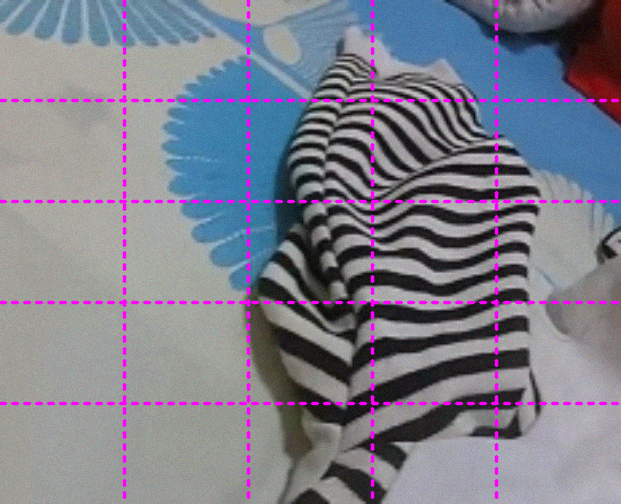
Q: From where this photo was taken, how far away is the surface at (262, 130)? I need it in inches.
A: Looks like 14.3 inches.
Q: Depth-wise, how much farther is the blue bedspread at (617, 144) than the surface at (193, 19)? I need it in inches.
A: It's 8.5 inches deeper.
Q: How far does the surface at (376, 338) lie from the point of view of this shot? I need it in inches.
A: It's 9.5 inches away.
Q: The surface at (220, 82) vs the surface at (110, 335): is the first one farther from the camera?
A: yep
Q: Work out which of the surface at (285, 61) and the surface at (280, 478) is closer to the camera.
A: It's the surface at (280, 478).
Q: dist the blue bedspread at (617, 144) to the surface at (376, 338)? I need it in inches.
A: About 20.2 inches, straight-line.
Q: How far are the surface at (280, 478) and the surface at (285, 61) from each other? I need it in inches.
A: They're about 11.4 inches apart.
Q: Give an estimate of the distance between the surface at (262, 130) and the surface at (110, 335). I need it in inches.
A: 6.5 inches or so.
